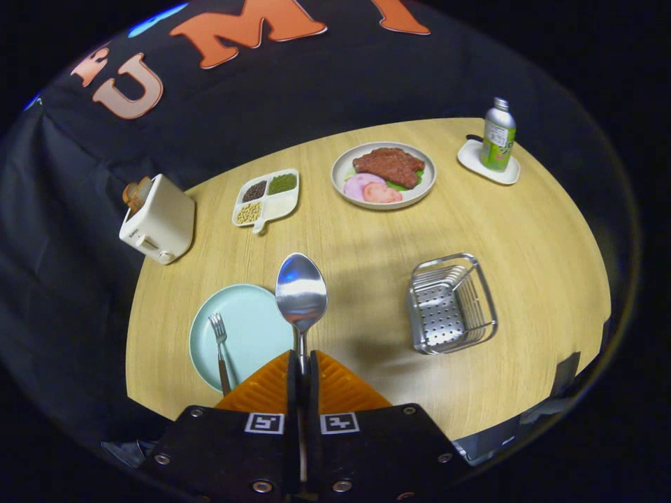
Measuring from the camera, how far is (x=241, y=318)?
34.0 cm

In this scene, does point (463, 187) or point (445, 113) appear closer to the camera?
point (463, 187)

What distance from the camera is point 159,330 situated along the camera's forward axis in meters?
0.38

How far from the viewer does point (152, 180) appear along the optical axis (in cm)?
43.7

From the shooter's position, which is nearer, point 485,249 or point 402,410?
point 402,410

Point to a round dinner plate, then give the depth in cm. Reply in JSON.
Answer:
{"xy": [408, 197], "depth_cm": 38.7}

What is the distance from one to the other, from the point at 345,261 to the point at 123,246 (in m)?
1.11

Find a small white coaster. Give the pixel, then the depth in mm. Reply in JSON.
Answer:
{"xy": [477, 157], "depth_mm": 402}

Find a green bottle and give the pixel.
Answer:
(498,136)

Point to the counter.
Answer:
(521,244)

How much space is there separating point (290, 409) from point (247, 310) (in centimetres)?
30.3

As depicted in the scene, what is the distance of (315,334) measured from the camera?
309 mm

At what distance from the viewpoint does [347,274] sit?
0.34 metres

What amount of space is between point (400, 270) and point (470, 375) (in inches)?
8.00

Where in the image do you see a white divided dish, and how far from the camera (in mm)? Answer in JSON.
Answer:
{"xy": [266, 199], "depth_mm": 476}

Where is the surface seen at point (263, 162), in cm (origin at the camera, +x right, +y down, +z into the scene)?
(-20.4, -30.9, 61.4)

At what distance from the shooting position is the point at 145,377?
0.32 m

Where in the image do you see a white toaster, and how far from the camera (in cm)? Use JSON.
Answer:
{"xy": [158, 220], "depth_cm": 39.3}

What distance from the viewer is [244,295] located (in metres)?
0.36

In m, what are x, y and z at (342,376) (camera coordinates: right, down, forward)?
(0.006, 0.074, 0.102)

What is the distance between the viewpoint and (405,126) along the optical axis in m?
0.54

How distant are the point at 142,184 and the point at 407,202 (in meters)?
0.59

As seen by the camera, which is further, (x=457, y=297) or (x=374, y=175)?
(x=374, y=175)
